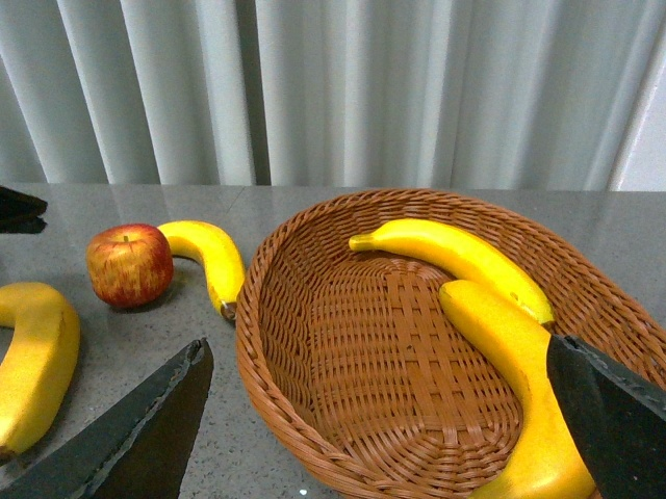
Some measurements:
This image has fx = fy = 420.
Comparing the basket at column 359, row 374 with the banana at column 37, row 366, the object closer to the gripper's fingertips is the basket.
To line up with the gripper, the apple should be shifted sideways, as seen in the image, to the right.
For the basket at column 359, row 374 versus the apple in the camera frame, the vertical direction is down.
